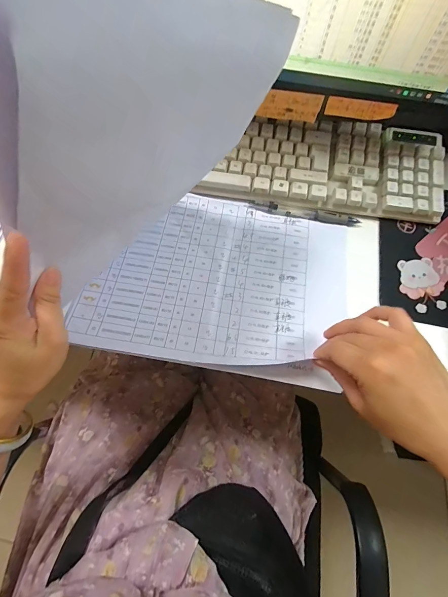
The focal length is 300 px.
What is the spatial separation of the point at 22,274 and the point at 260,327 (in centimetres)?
22.0

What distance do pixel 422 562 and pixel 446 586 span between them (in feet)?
0.25

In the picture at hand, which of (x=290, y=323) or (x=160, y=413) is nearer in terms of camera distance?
(x=290, y=323)

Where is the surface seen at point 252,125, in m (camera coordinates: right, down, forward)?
(0.036, -0.223, 0.386)

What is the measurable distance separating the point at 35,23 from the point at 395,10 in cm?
31.7

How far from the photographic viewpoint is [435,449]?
8.18 inches

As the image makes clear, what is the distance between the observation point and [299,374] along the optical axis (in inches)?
12.23

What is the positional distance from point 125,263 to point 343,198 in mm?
278

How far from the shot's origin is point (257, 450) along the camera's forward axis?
44.8cm

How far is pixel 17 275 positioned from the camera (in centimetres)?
18.1

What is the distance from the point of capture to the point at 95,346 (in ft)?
1.00

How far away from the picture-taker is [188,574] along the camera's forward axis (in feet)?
0.94

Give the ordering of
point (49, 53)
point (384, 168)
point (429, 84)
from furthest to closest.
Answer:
point (384, 168) > point (429, 84) > point (49, 53)

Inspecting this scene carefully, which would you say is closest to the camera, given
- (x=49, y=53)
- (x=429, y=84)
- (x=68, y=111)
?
(x=49, y=53)

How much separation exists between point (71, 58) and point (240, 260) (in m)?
0.25

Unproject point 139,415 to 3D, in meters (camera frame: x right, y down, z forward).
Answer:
(-0.133, 0.184, 0.471)

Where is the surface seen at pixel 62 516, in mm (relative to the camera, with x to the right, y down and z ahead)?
(-198, 267, 367)

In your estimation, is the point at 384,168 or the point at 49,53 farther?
the point at 384,168

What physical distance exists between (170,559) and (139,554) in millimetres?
31

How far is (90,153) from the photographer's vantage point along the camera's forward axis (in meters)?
0.17

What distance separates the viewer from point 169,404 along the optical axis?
19.82 inches

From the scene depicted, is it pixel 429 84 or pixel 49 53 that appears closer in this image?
pixel 49 53

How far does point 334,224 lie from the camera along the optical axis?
0.38m
